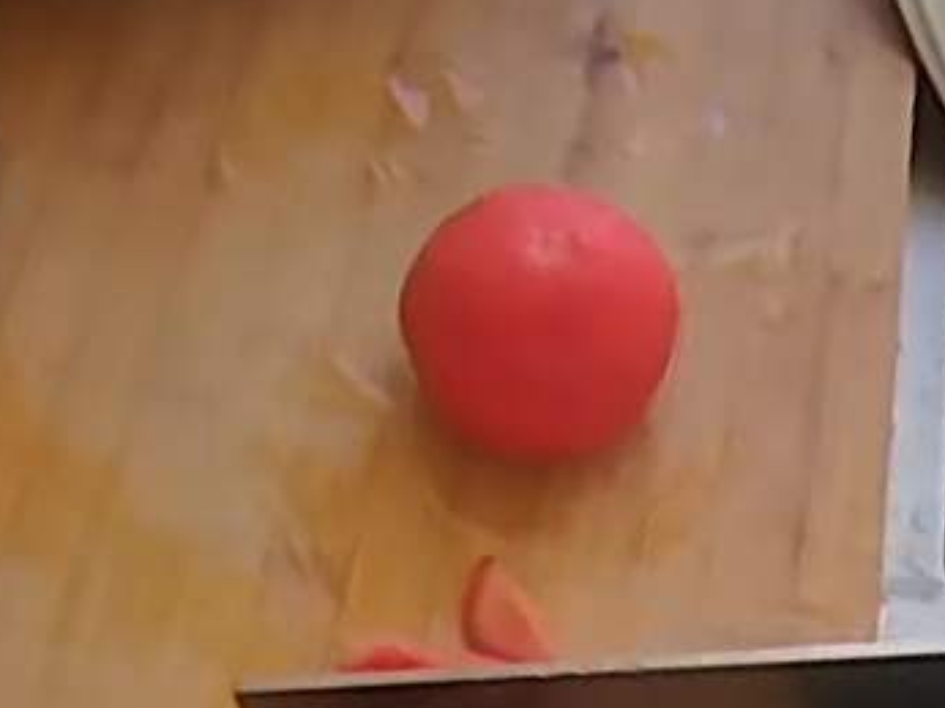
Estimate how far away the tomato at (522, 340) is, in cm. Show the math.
Edges: (398, 319), (680, 319)
Real size ~ 7.0 cm
Size in pixels = 680 - 398 = 282 px
Focal length ~ 1750 px
Depth = focal length * real size / size in pixels = 1750 * 7.0 / 282 = 43.4 cm
